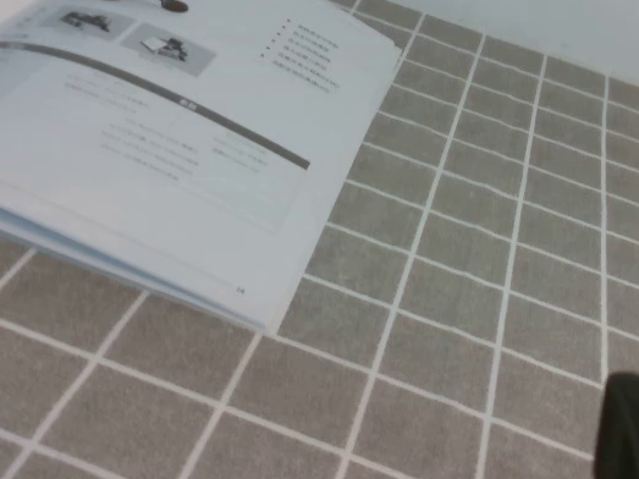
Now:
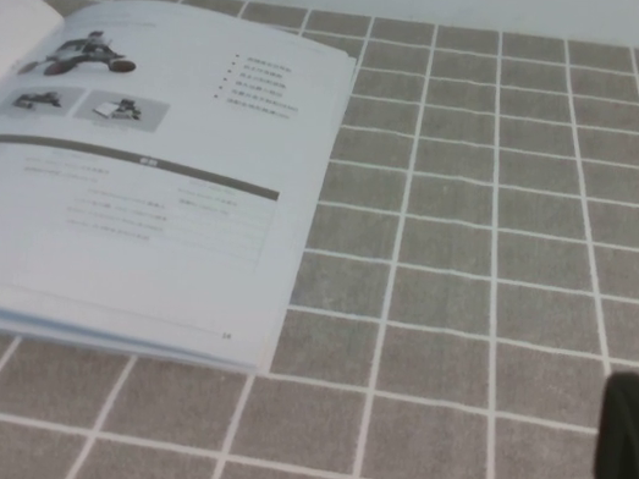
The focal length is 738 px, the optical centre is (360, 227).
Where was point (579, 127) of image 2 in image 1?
[608, 162]
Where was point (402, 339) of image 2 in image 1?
[410, 329]
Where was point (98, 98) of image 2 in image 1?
[147, 31]
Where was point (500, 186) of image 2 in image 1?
[524, 202]
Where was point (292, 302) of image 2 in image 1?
[308, 271]
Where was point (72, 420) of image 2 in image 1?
[76, 342]
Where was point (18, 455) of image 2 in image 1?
[18, 364]
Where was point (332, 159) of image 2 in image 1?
[365, 142]
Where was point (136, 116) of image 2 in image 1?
[182, 57]
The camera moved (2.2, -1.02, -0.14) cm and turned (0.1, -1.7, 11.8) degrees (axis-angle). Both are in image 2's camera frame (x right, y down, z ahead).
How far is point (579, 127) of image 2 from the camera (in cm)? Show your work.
In image 1: (608, 162)
Lens distortion: small
With the camera's turn undone = (608, 162) rotated by (-0.1, 1.7, -11.8) degrees = (614, 111)
Parallax in x = 614 - 579 = 35 px
Pixels from centre = 614 - 360 = 254 px
Depth = (focal length * move right - pixels from centre * move ahead) / parallax = (738 * 2.2 - 254 * (-0.14)) / 35 = (1623.6 - (-35.56)) / 35 = 1659.16 / 35 = 47.4 cm
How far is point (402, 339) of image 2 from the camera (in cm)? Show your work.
In image 1: (410, 329)
Lens distortion: small
With the camera's turn undone = (410, 329) rotated by (-0.1, 1.7, -11.8) degrees = (452, 316)
Parallax in x = 452 - 402 = 50 px
Pixels from centre = 452 - 360 = 92 px
Depth = (focal length * move right - pixels from centre * move ahead) / parallax = (738 * 2.2 - 92 * (-0.14)) / 50 = (1623.6 - (-12.88)) / 50 = 1636.48 / 50 = 32.7 cm
